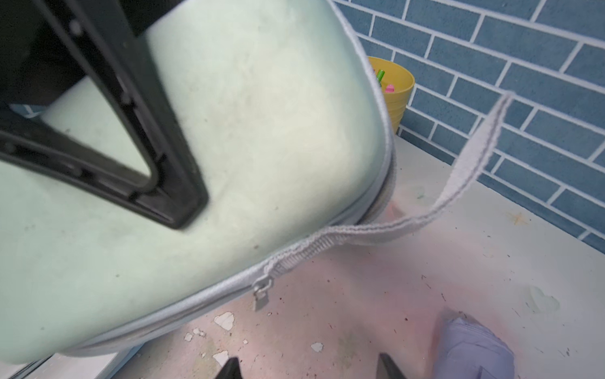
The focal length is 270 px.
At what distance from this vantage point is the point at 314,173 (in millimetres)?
82

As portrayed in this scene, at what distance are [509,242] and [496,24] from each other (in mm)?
299

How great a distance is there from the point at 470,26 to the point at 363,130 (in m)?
0.484

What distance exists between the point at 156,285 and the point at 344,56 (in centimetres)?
9.3

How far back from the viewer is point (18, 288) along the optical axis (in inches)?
3.89

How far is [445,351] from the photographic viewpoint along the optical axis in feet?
0.850

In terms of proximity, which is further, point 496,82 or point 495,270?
point 496,82

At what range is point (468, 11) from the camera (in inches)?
17.20

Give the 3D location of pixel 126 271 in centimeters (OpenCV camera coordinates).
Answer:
(-6.1, 2.7, 9.3)

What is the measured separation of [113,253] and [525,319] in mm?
419

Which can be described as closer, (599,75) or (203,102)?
(203,102)

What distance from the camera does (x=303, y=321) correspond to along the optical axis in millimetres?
292

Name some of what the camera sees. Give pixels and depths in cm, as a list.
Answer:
- mint zippered sleeve (203,147): 8.4 cm

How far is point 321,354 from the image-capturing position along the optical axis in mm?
269

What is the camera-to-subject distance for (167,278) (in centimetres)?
9.2

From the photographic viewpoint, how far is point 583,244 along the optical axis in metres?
0.414

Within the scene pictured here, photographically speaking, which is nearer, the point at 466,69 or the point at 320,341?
the point at 320,341

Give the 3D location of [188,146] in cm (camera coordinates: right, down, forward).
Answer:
(-3.5, -1.2, 8.4)
